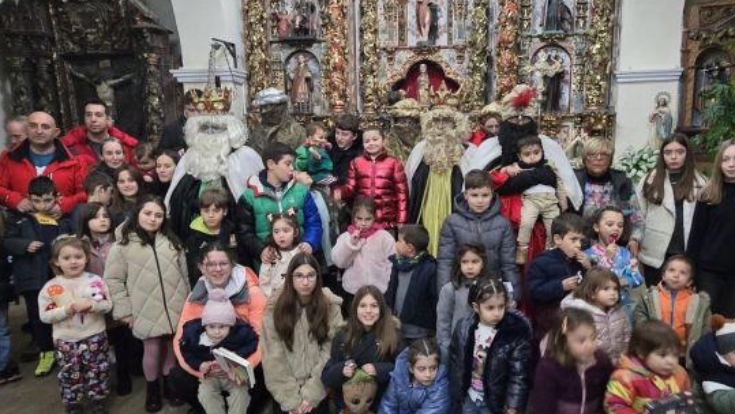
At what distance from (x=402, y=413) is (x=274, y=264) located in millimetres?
1250

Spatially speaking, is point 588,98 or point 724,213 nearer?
point 724,213

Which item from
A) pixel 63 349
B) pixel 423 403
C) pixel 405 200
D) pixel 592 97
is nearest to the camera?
pixel 423 403

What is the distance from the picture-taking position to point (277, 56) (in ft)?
25.8

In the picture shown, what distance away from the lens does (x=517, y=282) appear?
3094mm

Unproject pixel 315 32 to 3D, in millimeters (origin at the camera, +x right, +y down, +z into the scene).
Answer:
(-771, -2645, 7720)

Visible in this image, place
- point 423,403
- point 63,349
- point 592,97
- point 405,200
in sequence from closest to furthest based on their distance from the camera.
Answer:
point 423,403, point 63,349, point 405,200, point 592,97

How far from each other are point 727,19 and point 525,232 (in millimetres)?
4914

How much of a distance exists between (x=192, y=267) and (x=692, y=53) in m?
6.49

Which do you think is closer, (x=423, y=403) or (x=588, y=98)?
(x=423, y=403)

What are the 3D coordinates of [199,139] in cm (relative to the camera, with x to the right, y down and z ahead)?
(-129, -52, 400)

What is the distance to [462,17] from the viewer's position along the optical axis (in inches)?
291

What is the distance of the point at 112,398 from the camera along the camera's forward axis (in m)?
3.50

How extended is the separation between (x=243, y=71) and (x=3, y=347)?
16.2 feet

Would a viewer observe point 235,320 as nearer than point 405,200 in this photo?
Yes

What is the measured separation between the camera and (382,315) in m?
2.70

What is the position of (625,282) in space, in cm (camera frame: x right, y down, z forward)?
(140, 41, 268)

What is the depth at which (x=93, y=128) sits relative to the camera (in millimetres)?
4402

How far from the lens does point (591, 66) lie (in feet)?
22.4

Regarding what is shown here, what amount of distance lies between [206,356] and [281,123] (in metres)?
2.42

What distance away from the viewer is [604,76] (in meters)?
6.75

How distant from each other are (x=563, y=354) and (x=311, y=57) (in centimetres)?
664

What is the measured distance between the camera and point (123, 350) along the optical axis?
3.55 meters
